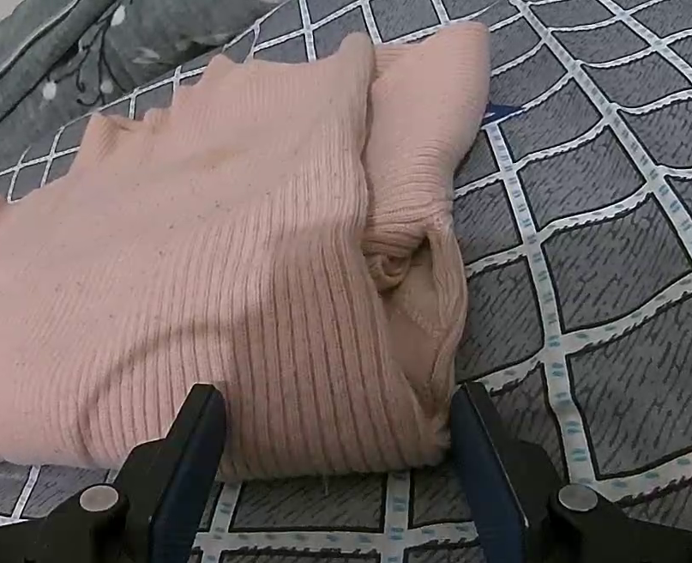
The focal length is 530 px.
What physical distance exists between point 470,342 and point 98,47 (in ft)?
1.428

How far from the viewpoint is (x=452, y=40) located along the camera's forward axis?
21.1cm

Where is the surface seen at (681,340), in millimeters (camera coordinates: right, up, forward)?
(68, -13, 92)

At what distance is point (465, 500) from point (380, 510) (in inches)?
0.71

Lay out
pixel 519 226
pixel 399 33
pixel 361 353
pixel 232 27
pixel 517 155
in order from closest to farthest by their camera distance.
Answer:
pixel 361 353 → pixel 519 226 → pixel 517 155 → pixel 399 33 → pixel 232 27

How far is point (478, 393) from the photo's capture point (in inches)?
4.04

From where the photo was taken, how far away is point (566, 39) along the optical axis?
0.663 feet

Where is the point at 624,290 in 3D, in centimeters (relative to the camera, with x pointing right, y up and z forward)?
(6.4, -0.2, 11.0)

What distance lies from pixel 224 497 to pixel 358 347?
0.168 feet

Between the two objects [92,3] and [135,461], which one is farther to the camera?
[92,3]

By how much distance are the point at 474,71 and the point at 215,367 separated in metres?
0.155

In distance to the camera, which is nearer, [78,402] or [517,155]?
[78,402]

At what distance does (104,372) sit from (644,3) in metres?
0.269

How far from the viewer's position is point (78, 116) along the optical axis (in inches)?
17.25

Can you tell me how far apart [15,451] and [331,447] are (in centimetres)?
11.1

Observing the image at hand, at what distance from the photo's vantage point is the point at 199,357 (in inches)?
4.83

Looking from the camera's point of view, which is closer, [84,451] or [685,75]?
[84,451]

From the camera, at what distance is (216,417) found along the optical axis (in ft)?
0.350

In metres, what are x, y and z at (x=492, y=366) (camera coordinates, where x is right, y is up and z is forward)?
(0.034, -0.020, 0.118)

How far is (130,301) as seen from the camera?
0.146 m

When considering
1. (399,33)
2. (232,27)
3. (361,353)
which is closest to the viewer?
(361,353)

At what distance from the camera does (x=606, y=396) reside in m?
0.095

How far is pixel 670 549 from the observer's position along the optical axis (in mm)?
63
